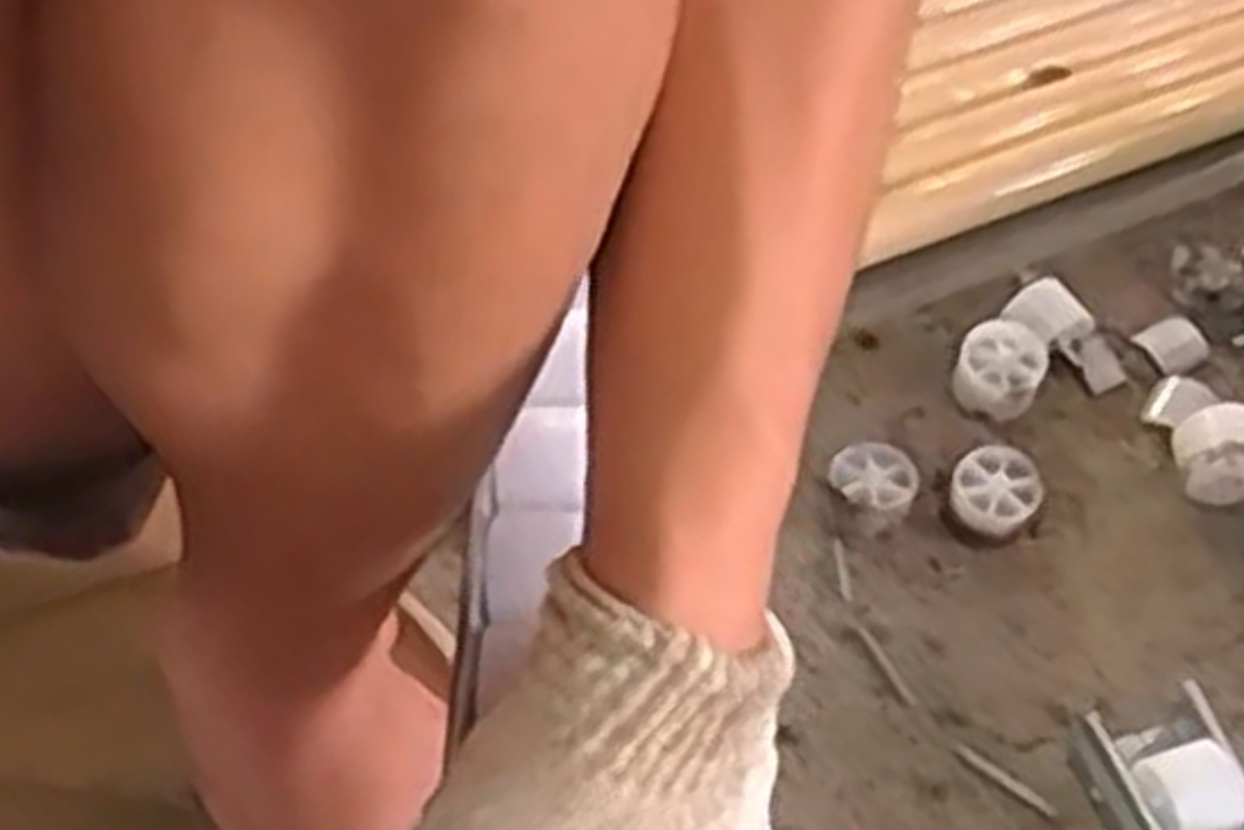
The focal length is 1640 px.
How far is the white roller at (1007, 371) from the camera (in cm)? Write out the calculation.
Endpoints: (1000, 318), (1000, 424)
True size ≈ 4.4 cm
Apparent size = 424 - 318 = 106 px
Depth = focal length × true size / apparent size = 1640 × 4.4 / 106 = 68.1 cm
